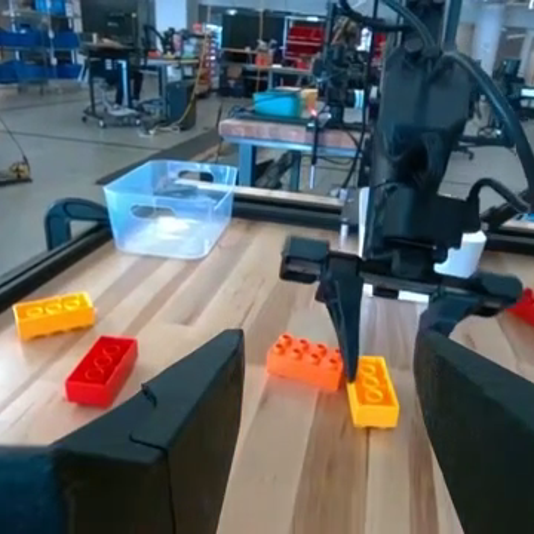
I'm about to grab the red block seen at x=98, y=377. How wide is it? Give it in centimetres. ~4 cm
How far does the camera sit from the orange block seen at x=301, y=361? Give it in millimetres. ~405 mm
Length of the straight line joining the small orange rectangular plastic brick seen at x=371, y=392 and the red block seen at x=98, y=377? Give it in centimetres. ~21 cm
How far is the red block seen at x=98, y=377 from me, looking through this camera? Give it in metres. ~0.36 m
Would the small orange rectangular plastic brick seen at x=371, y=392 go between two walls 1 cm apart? no
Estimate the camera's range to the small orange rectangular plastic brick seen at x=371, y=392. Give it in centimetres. ~37 cm
